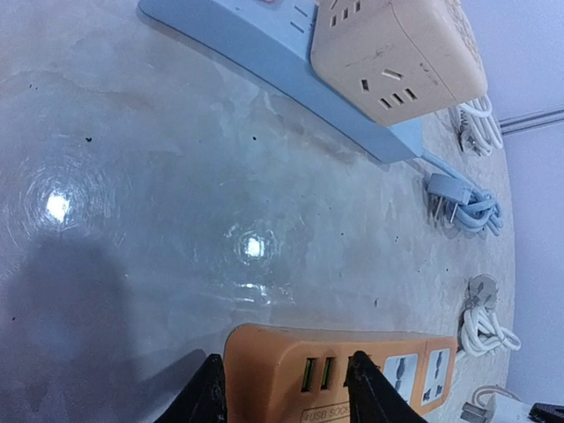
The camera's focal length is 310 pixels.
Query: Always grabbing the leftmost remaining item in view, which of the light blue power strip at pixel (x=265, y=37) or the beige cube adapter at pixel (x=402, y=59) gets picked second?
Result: The beige cube adapter.
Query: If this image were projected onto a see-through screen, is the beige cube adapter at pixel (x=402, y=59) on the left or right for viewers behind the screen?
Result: Left.
